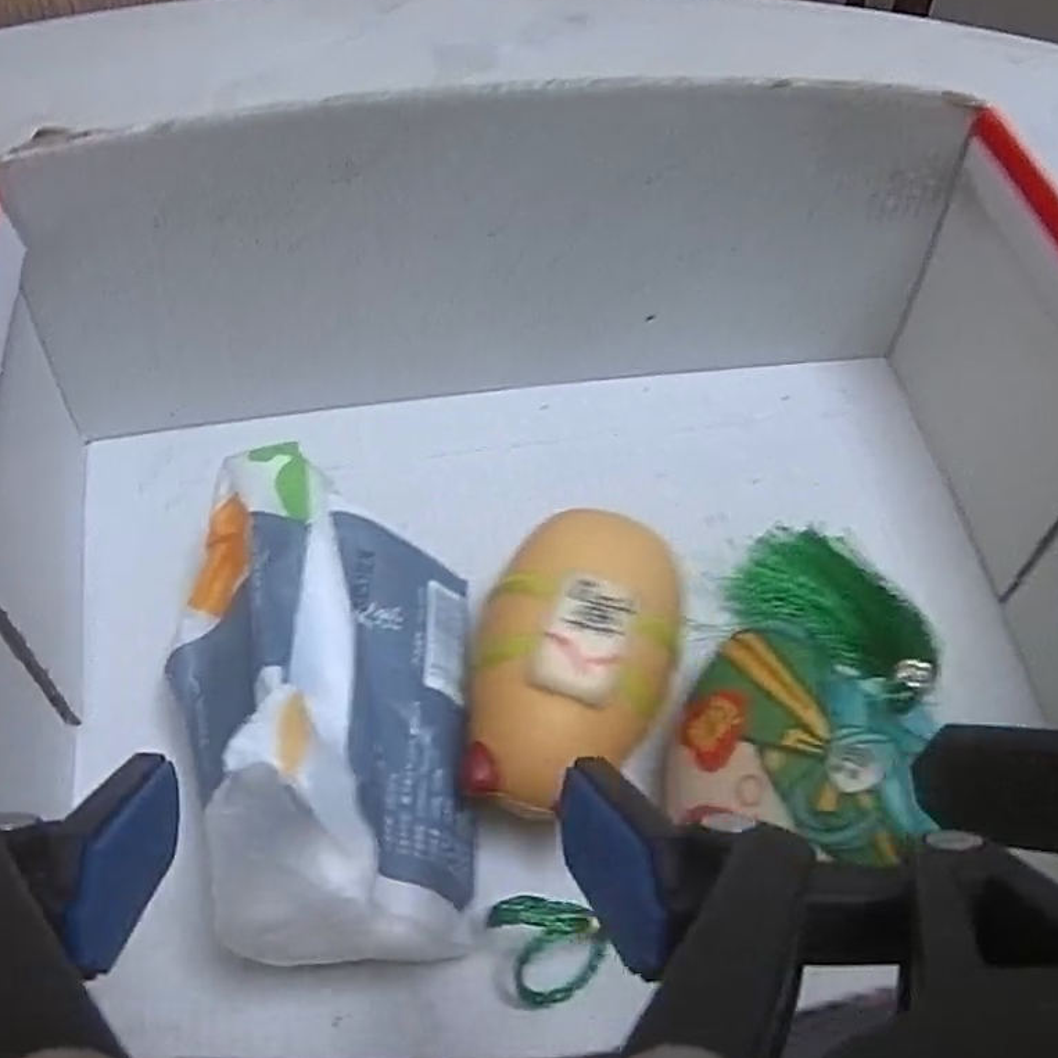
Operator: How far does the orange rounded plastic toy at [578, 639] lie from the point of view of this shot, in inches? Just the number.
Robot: 8.6
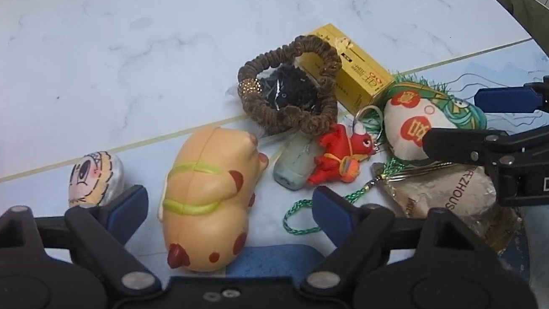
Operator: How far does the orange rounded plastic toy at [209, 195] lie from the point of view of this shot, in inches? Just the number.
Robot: 5.5
